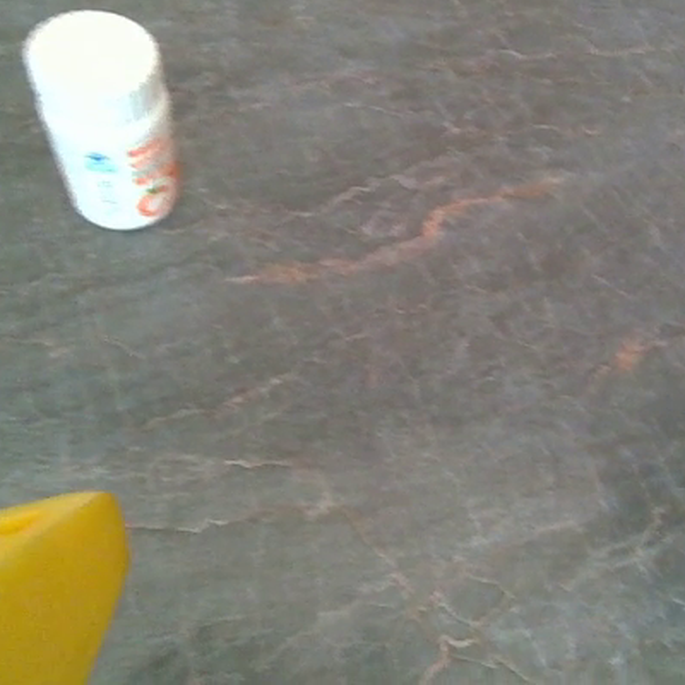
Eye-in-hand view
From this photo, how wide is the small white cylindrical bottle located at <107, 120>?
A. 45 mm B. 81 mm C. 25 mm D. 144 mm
A
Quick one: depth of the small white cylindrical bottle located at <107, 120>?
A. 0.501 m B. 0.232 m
B
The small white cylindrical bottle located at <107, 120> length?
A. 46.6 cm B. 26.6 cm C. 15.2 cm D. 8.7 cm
D
